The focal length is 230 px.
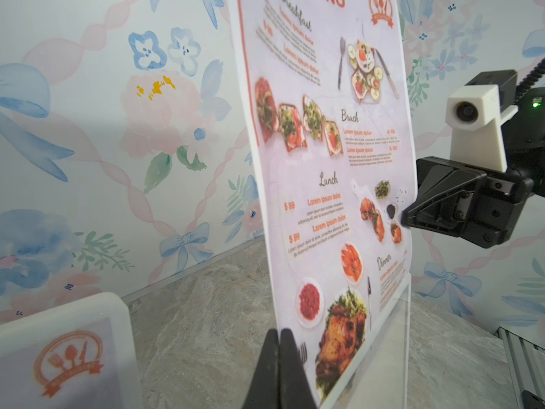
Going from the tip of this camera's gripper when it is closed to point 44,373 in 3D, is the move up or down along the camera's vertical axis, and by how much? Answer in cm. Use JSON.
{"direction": "down", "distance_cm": 3.4}

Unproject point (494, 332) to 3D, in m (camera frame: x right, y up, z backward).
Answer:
(0.658, -0.355, -0.647)

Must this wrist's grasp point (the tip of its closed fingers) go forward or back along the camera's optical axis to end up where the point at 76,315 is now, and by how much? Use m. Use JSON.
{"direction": "forward", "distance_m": 0.041}

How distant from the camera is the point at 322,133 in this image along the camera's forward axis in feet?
0.439

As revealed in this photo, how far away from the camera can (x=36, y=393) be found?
0.123 m

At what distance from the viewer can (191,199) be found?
23.15 inches

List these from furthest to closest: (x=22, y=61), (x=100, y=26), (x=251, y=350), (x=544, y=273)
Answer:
(x=544, y=273) → (x=251, y=350) → (x=100, y=26) → (x=22, y=61)

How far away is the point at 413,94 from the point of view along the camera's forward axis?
678 millimetres

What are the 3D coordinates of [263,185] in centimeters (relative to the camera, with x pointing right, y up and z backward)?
(-0.4, 0.7, -9.4)

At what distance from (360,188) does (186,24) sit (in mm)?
474

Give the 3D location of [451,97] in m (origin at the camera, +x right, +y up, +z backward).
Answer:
(0.173, 0.096, -0.216)

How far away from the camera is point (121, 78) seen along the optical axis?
398 mm

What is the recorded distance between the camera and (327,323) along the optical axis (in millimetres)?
120

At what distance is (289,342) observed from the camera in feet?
0.271

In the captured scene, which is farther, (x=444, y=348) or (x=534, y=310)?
(x=534, y=310)

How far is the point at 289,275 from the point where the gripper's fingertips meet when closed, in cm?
2.4

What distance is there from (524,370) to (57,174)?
103.5cm

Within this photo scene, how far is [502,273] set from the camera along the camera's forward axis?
0.613 m

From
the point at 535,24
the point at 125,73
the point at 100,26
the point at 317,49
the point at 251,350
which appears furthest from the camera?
the point at 535,24

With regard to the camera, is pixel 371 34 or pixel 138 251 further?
pixel 138 251

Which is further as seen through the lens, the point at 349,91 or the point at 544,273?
the point at 544,273

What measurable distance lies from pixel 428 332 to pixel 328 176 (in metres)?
0.655

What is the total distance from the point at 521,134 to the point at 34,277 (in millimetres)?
711

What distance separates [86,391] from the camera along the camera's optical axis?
0.141m

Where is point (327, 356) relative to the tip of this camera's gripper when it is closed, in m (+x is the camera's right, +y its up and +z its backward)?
(0.025, -0.021, -0.021)

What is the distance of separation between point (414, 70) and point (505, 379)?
30.10 inches

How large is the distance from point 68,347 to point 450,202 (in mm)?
328
